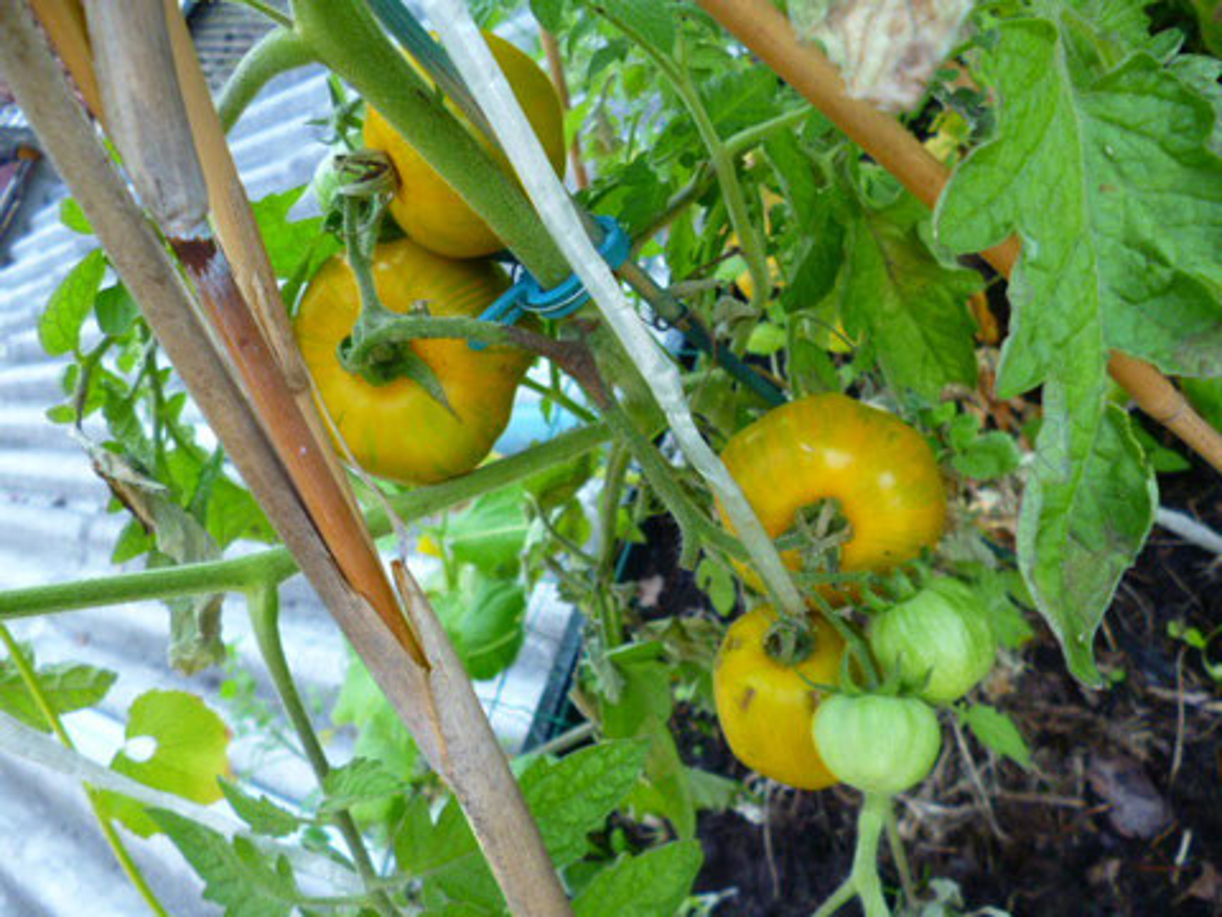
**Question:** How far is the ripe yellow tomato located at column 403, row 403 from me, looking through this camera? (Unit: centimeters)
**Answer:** It's 37.4 centimeters away.

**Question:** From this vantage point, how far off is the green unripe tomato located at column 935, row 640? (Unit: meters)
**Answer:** Roughly 0.359 meters from the viewpoint.

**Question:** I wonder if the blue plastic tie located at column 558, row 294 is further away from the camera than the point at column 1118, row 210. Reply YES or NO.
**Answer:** YES

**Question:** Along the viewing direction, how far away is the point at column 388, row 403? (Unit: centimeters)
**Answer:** Approximately 37.5 centimeters.

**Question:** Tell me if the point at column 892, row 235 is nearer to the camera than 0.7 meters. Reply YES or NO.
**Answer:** YES

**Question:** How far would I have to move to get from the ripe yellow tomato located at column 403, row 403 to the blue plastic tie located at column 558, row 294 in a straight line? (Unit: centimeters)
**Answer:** Just about 7.1 centimeters.

